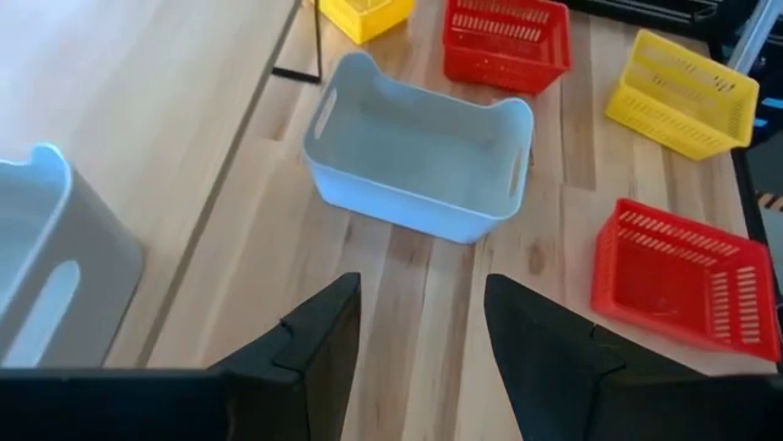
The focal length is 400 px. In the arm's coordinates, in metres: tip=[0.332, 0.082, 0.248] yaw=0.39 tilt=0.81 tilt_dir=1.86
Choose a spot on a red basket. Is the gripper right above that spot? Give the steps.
Red basket: pixel (683, 275)
Going straight down, the gripper lands at: (376, 377)
Offset right in the picture ≈ 0.327 m
Offset up in the picture ≈ 0.104 m
Picture right, in the arm's axes = (cos(yaw), sin(yaw)) = (cos(0.39), sin(0.39)) = (0.925, 0.380)
Picture up, in the arm's axes = (-sin(yaw), cos(yaw)) = (-0.380, 0.925)
Move = offset right × picture right + offset up × picture up = 0.327 × (0.925, 0.380) + 0.104 × (-0.380, 0.925) = (0.263, 0.220) m
New position = tip + move = (0.332, 0.082) + (0.263, 0.220) = (0.595, 0.302) m
Length of the move = √(0.263² + 0.220²) = 0.343 m
Lined up (within 0.02 m)? 0.343 ≥ 0.02, so no
